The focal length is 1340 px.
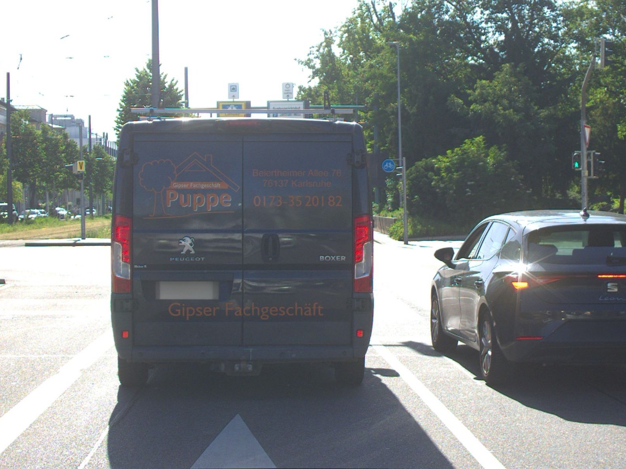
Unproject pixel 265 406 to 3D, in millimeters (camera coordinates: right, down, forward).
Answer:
(-356, 1287, 10096)

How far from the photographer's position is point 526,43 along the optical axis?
6927cm

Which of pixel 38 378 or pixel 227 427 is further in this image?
pixel 38 378

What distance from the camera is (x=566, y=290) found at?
10.4 meters

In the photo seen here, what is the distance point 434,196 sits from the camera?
59.0 meters

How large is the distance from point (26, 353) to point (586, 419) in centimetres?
630

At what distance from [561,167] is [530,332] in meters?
58.9

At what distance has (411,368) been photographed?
487 inches

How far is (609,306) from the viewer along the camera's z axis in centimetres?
1042

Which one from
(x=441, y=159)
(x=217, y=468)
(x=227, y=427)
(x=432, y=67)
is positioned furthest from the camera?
(x=432, y=67)

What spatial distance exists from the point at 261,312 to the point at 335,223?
87cm

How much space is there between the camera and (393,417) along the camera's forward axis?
9.64 meters

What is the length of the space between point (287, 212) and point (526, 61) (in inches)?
2375

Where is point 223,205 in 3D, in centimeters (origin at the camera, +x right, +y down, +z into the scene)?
(-68, -22, 1017)

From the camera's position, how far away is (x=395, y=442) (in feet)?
28.3

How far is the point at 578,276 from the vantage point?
10445 mm

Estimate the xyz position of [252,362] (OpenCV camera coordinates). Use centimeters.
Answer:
(-44, 94, 986)

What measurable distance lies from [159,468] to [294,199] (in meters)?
3.01

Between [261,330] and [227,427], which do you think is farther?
[261,330]

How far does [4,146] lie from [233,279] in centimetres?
7161

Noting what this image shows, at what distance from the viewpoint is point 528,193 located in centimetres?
5834

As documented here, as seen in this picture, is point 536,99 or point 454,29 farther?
point 454,29

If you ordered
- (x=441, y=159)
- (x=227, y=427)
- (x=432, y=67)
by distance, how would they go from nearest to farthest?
(x=227, y=427) < (x=441, y=159) < (x=432, y=67)
